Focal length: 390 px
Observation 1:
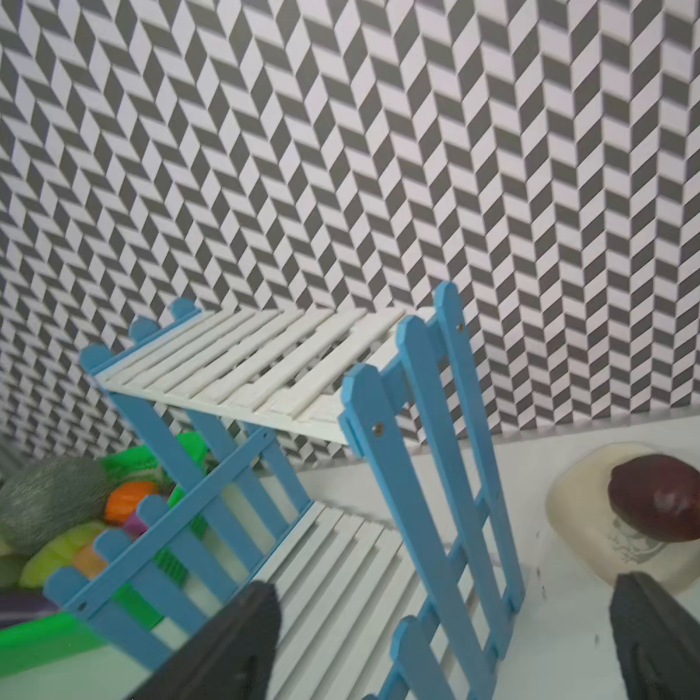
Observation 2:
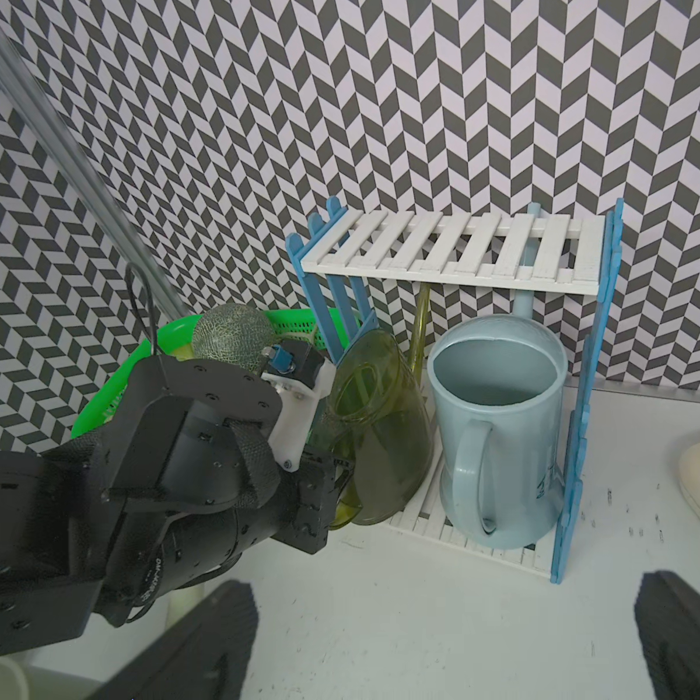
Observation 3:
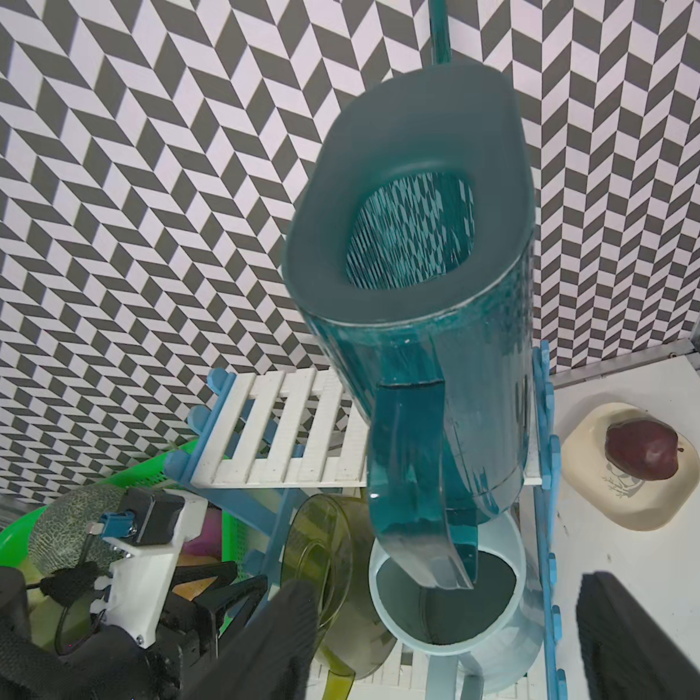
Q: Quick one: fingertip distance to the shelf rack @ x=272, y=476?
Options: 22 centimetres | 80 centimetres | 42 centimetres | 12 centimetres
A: 22 centimetres
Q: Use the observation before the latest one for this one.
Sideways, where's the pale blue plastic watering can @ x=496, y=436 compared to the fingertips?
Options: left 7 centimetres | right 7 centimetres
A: right 7 centimetres
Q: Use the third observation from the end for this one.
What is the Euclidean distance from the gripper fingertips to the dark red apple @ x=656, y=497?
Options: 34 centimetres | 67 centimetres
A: 34 centimetres
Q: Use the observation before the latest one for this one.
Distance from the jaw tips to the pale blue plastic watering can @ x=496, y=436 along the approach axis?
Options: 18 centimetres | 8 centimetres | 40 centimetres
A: 18 centimetres
